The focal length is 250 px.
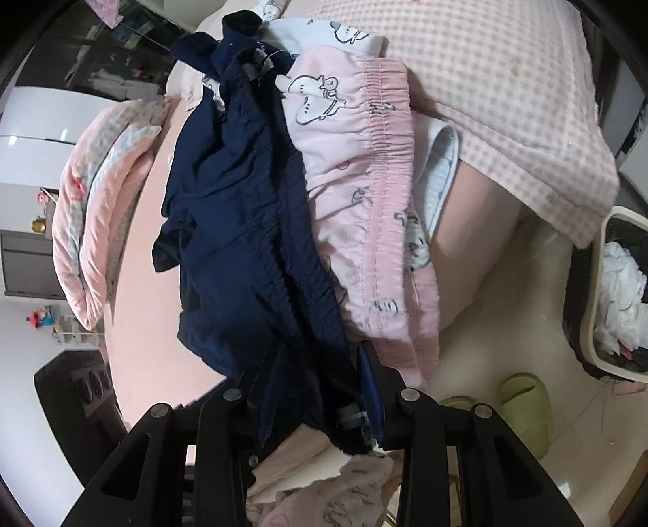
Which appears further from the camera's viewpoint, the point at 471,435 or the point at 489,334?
the point at 489,334

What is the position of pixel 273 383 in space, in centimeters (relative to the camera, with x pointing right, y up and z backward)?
(-2.0, -3.3, -8.6)

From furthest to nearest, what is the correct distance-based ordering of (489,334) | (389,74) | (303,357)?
(489,334), (303,357), (389,74)

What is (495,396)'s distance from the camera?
425 millimetres

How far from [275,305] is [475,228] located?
0.353 feet

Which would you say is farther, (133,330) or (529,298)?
(133,330)

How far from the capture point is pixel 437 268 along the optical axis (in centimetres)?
11.7

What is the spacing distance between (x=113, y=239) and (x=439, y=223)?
3.147ft

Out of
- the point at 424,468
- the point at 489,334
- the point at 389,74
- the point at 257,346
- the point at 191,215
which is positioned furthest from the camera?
the point at 489,334

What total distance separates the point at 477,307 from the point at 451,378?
0.523ft

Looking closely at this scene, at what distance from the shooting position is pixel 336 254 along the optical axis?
118mm

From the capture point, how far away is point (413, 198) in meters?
0.11

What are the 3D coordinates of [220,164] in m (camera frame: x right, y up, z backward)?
(-0.083, 0.094, -0.168)

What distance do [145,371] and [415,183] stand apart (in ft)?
1.95

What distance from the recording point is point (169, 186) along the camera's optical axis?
0.23 meters

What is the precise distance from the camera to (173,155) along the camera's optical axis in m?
0.25

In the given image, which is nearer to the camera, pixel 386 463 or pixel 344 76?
pixel 344 76

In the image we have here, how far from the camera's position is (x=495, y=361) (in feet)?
1.43

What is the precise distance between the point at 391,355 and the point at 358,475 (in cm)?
32.2

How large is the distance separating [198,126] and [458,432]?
0.30 m

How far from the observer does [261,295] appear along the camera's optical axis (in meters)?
0.14

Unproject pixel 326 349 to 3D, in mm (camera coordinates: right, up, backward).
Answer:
(-2, -28, -118)

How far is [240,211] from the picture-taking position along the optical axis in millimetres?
146
